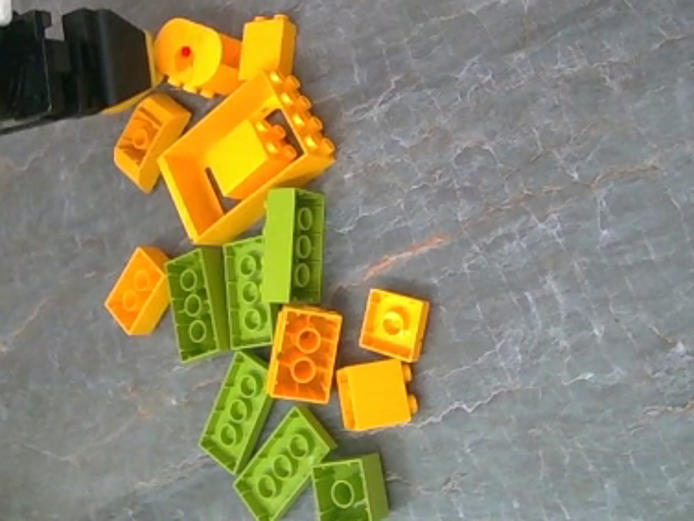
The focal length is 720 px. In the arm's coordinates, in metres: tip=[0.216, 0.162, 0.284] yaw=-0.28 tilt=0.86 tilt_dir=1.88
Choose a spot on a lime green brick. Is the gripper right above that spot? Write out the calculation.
Lime green brick: pixel (293, 229)
Spot straight below the gripper: (679, 355)
Error right in the picture ≈ -0.186 m
Error up in the picture ≈ 0.065 m
Picture right, in the arm's axes = (cos(yaw), sin(yaw)) = (cos(-0.28), sin(-0.28)) = (0.961, -0.276)
Picture up, in the arm's axes = (-sin(yaw), cos(yaw)) = (0.276, 0.961)
Move = error right * picture right + error up * picture up = -0.186 * (0.961, -0.276) + 0.065 * (0.276, 0.961) = (-0.161, 0.114) m
Target = tip + move = (0.216, 0.162) + (-0.161, 0.114) = (0.055, 0.276) m
Length of the move = sqrt((-0.161)^2 + 0.114^2) = 0.197 m
Lined up (within 0.02 m)? 0.197 >= 0.02, so no
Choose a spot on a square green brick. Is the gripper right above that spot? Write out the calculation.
Square green brick: pixel (196, 273)
Spot straight below the gripper: (679, 355)
Error right in the picture ≈ -0.266 m
Error up in the picture ≈ 0.045 m
Picture right, in the arm's axes = (cos(yaw), sin(yaw)) = (cos(-0.28), sin(-0.28)) = (0.961, -0.276)
Picture up, in the arm's axes = (-sin(yaw), cos(yaw)) = (0.276, 0.961)
Move = error right * picture right + error up * picture up = -0.266 * (0.961, -0.276) + 0.045 * (0.276, 0.961) = (-0.243, 0.117) m
Target = tip + move = (0.216, 0.162) + (-0.243, 0.117) = (-0.027, 0.279) m
Length of the move = sqrt((-0.243)^2 + 0.117^2) = 0.270 m
Lined up (within 0.02 m)? 0.270 >= 0.02, so no
